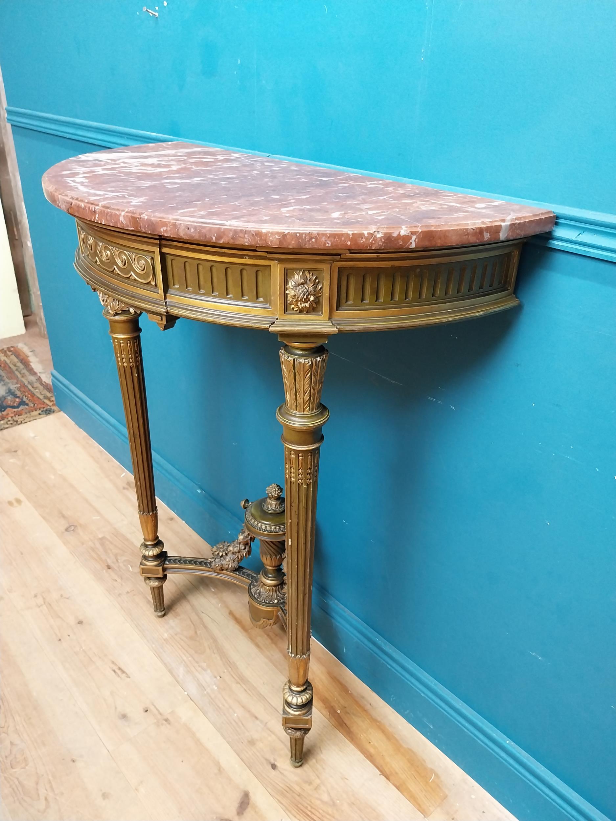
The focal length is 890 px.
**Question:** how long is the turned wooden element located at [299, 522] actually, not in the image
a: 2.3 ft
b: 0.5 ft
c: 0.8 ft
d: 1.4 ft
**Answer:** a: 2.3 ft

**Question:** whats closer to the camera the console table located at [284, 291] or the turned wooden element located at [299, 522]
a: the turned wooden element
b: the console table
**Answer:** b: the console table

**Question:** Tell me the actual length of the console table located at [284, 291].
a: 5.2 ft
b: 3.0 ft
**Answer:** b: 3.0 ft

